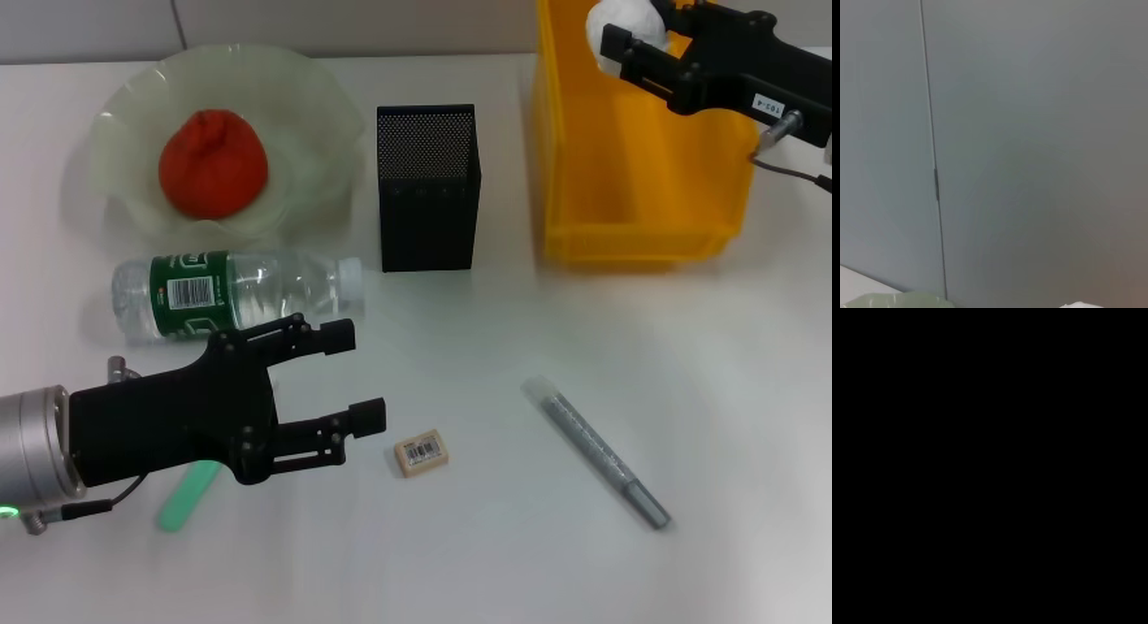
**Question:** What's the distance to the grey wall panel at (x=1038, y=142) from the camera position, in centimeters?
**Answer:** 44.6 cm.

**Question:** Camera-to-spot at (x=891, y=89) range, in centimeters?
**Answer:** 59.4 cm.

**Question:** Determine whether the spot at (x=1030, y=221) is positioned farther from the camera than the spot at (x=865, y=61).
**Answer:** No.

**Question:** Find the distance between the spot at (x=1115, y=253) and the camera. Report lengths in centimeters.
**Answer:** 41.1 cm.

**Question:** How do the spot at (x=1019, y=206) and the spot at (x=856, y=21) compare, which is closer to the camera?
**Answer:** The spot at (x=1019, y=206).

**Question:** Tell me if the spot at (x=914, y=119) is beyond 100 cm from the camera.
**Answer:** No.

